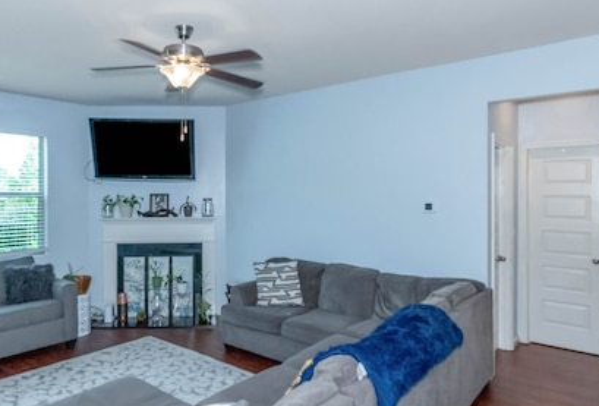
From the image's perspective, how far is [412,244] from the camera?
14.8 feet

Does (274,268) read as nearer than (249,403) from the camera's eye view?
No

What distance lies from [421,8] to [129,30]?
1917mm

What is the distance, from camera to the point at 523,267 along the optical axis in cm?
527

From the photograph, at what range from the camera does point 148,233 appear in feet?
18.2

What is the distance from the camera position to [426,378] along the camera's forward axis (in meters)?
2.55

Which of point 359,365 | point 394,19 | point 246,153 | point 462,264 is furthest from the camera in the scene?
point 246,153

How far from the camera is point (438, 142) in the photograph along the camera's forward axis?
14.3ft

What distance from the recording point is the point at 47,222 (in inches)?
200

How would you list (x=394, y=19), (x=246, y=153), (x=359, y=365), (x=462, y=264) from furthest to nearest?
1. (x=246, y=153)
2. (x=462, y=264)
3. (x=394, y=19)
4. (x=359, y=365)

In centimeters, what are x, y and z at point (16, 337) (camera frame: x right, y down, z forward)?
(-269, 129, 398)

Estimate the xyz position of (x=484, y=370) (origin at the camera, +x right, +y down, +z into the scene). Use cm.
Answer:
(139, 129, 374)

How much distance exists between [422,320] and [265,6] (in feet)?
6.77

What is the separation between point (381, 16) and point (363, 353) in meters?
2.11

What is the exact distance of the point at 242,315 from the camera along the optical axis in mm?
4450

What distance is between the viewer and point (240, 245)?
5.80m

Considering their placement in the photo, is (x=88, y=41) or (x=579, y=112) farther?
(x=579, y=112)

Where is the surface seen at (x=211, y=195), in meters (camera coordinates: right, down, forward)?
(-1.19, -0.10, 5.90)

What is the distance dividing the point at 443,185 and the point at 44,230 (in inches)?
175

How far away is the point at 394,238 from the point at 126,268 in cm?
329

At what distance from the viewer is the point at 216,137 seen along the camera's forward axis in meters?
5.89

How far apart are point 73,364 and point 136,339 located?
871 mm
